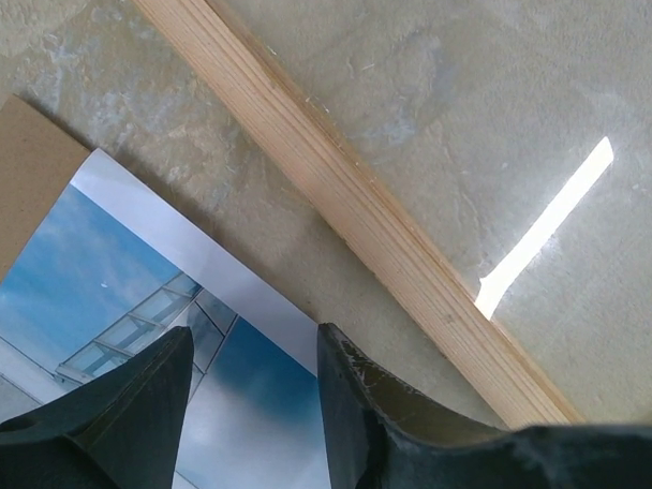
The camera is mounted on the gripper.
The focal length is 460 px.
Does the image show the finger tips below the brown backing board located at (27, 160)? yes
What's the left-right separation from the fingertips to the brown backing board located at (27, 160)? 0.075 metres to the left
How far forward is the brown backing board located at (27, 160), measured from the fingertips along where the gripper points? 0.044 metres
